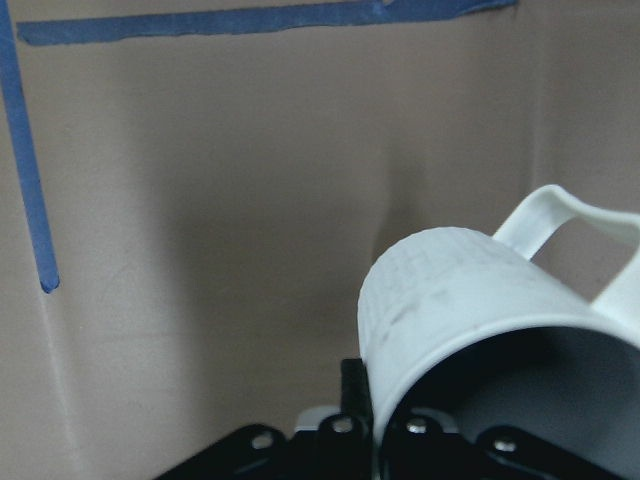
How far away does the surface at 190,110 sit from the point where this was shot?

Around 0.220 m

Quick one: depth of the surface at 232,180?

Around 0.228 m

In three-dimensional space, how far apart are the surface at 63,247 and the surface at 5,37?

Around 0.099 m

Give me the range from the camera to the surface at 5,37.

Around 0.209 m

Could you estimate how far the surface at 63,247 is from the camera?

Around 0.234 m

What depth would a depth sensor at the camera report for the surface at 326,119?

Around 0.222 m

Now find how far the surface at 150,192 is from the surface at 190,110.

Around 0.045 m

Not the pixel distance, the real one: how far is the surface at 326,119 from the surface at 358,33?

Around 0.041 m

